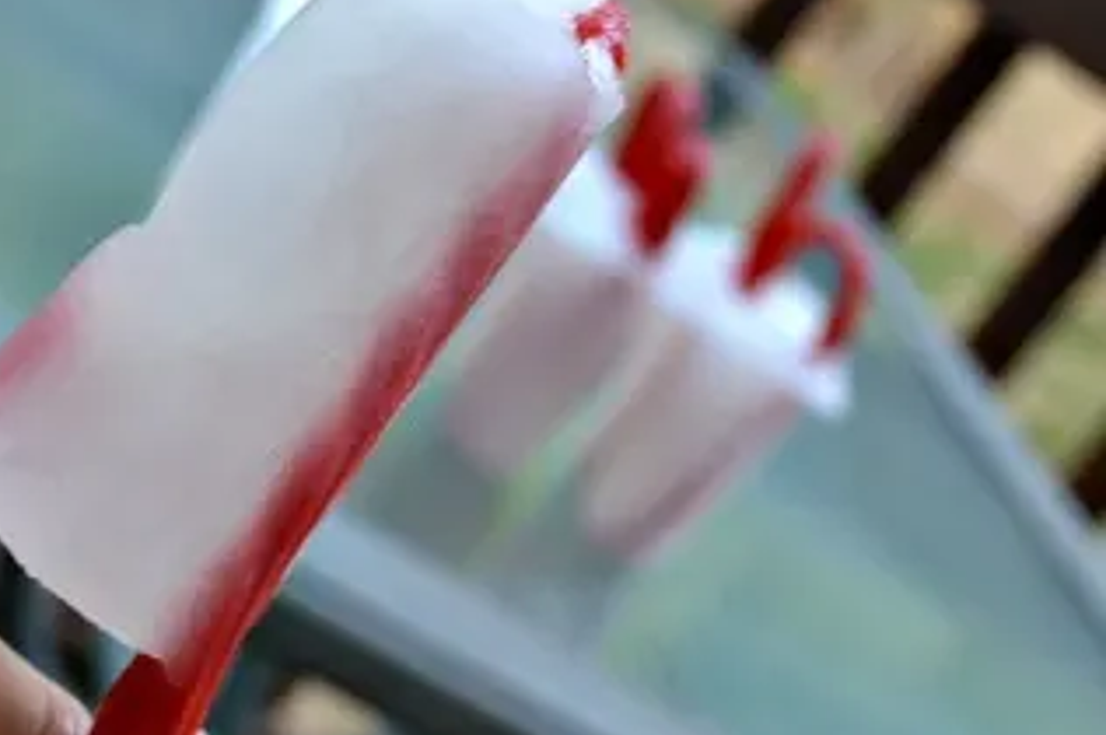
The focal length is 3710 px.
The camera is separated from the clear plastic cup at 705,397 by 76.9 cm.
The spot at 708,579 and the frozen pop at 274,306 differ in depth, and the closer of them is the frozen pop at 274,306.
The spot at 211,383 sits 47.8 cm from the camera.
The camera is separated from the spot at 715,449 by 78.0 cm.
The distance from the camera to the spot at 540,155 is 47.1 cm.
